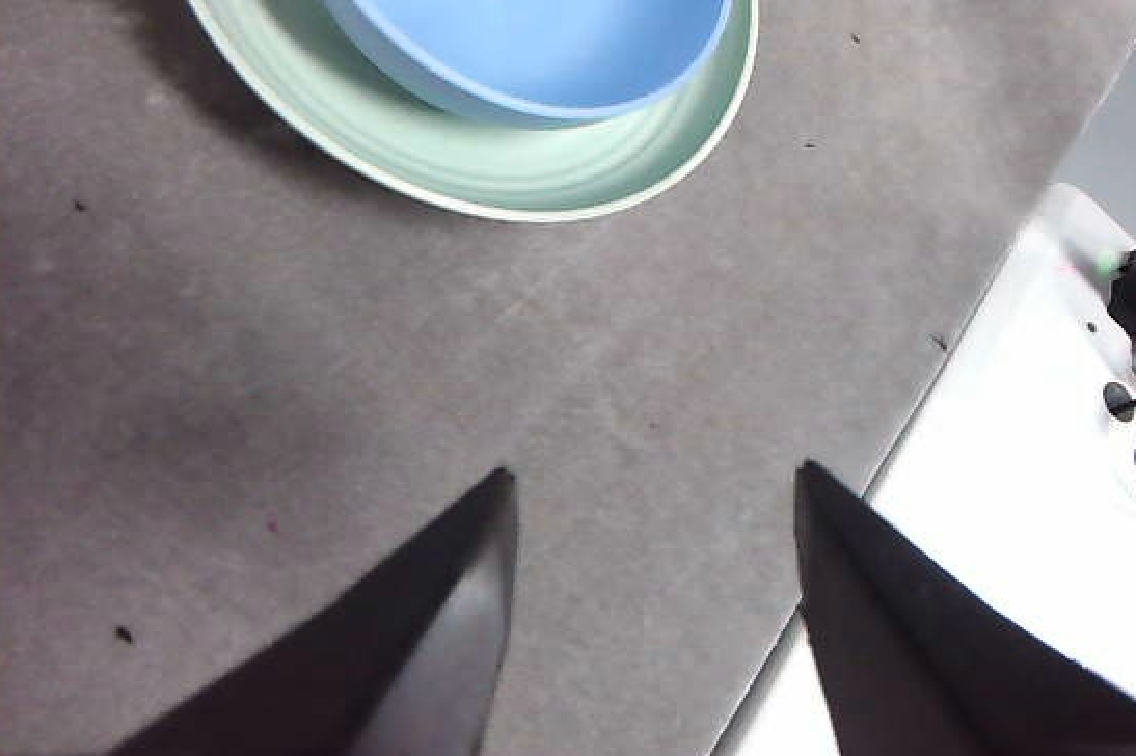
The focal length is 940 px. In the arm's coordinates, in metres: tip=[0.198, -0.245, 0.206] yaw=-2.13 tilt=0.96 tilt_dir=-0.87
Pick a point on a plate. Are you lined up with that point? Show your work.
Plate: at (291, 59)
Spot straight below the gripper: (406, 675)
Gap right in the picture ≈ -0.067 m
Gap up in the picture ≈ 0.185 m
Picture right, in the arm's axes = (cos(yaw), sin(yaw)) = (cos(-2.13), sin(-2.13)) = (-0.531, -0.848)
Picture up, in the arm's axes = (-sin(yaw), cos(yaw)) = (0.848, -0.531)
Move = gap right · picture right + gap up · picture up = -0.067 · (-0.531, -0.848) + 0.185 · (0.848, -0.531) = (0.192, -0.041) m
New position = tip + move = (0.198, -0.245) + (0.192, -0.041) = (0.390, -0.286) m
Distance to move = √(0.192² + (-0.041)²) = 0.196 m
Lined up (within 0.02 m)? 0.196 ≥ 0.02, so no
